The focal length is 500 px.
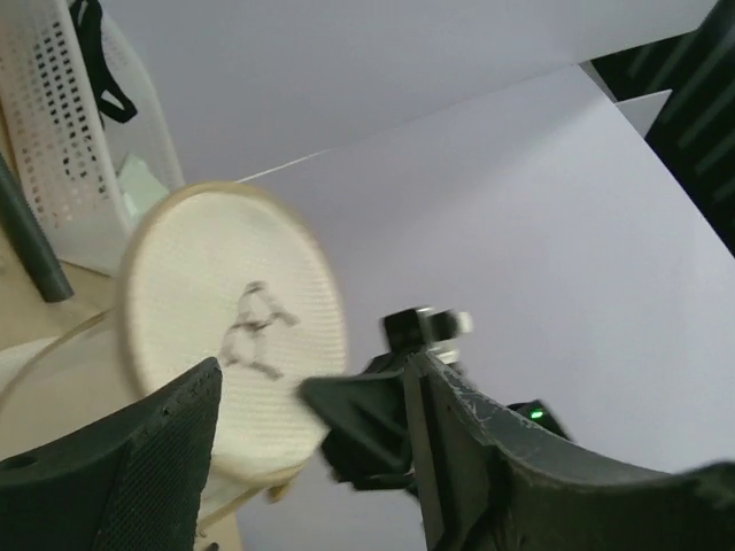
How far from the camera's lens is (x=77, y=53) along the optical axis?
17.11 inches

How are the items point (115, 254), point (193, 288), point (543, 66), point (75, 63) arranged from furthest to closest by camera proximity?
point (543, 66), point (115, 254), point (75, 63), point (193, 288)

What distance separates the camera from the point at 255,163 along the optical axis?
97.8 centimetres

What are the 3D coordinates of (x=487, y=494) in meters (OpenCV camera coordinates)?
(0.020, 0.037, 0.083)

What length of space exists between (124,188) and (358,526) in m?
0.59

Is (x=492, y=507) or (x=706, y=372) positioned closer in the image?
(x=492, y=507)

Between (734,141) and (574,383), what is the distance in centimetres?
209.2

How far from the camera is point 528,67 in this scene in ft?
3.34

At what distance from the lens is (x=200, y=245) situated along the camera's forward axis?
239 millimetres

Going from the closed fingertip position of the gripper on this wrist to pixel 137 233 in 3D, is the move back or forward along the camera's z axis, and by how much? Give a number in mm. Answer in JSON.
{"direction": "forward", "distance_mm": 64}

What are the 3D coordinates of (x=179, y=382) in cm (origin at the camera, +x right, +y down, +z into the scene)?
(-4.5, 2.6, 11.7)

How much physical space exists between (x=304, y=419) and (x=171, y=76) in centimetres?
65.8

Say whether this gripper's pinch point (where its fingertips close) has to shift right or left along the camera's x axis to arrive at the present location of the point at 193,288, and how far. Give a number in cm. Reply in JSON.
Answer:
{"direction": "left", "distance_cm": 6.8}

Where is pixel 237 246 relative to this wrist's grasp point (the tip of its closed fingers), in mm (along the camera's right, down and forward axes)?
(-55, -42, 112)

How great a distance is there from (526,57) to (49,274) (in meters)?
0.93

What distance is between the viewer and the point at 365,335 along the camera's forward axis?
0.85 meters

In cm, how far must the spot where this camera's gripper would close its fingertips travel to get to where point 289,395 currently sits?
12.2

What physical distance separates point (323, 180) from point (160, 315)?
79.2 cm

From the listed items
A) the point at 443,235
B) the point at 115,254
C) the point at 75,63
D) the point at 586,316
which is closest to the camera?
the point at 75,63

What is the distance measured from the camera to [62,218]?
438mm

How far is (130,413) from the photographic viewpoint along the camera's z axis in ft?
0.32

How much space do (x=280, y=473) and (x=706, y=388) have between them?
792 millimetres

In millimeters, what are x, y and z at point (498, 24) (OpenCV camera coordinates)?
(230, -441, 877)

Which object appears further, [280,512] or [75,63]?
[280,512]

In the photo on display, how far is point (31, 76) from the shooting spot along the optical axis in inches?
17.81

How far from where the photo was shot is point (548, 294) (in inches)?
33.69

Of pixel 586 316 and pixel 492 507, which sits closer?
pixel 492 507
